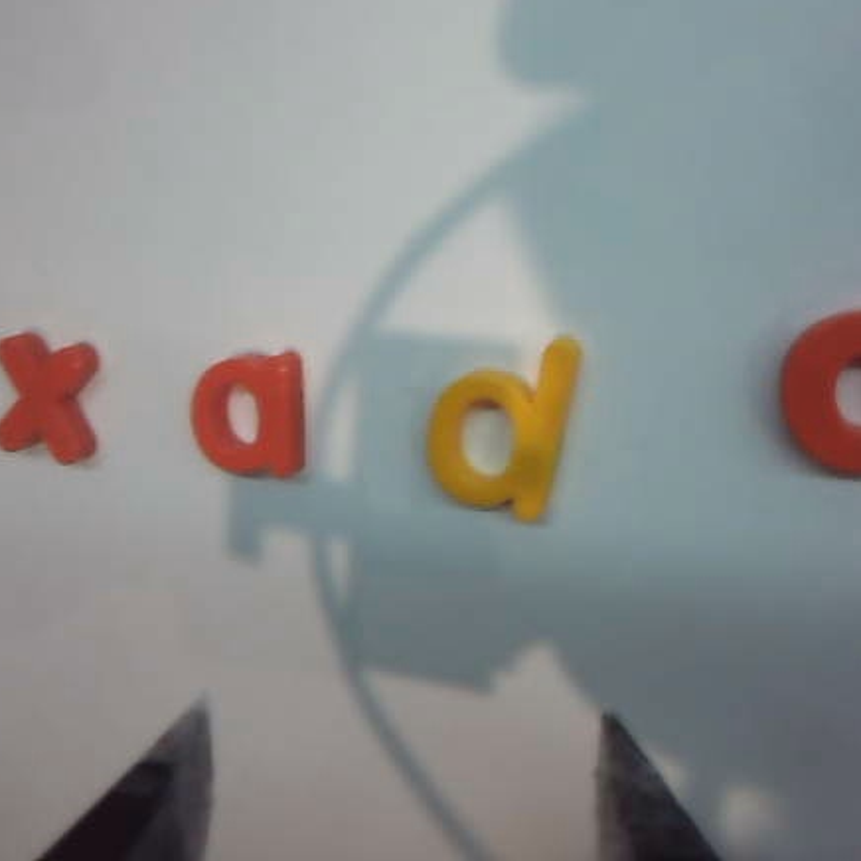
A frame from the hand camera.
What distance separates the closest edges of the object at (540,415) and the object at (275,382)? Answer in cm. 2.5cm.
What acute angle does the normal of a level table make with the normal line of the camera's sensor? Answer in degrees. 24 degrees.
